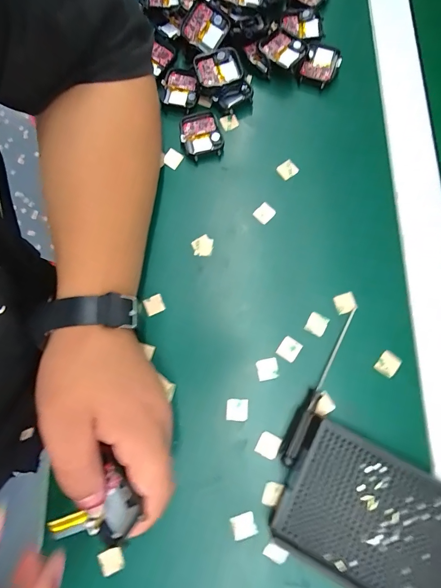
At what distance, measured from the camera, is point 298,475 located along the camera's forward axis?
0.25m

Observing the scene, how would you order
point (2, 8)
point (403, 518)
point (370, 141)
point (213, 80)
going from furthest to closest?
point (370, 141), point (213, 80), point (403, 518), point (2, 8)

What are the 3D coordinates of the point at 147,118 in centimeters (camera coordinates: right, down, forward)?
(-6.2, -14.9, 27.1)

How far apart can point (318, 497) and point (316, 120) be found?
1.110 feet

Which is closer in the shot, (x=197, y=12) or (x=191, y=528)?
(x=191, y=528)

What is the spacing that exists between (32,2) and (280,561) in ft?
1.28

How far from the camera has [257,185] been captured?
1.224 feet

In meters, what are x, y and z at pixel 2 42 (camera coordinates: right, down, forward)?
(-0.124, -0.143, 0.180)

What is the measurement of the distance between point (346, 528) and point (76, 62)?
36.8 cm

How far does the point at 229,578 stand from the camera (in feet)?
0.83

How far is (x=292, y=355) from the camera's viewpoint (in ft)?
0.91

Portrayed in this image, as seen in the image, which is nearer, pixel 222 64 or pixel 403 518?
pixel 403 518

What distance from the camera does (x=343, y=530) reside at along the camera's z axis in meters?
0.24

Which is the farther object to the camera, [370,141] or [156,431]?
[370,141]

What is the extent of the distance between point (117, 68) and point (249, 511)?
0.34 metres

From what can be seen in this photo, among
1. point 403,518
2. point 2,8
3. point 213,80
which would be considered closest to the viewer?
point 2,8

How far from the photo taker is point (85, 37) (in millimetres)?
205

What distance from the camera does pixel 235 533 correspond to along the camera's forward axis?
0.26 metres

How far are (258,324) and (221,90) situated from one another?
0.885ft

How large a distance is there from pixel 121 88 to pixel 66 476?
263mm

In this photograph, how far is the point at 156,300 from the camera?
0.955 feet

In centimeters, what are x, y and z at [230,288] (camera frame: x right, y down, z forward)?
(1.3, -0.8, 43.3)

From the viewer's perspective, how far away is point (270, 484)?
10.31 inches
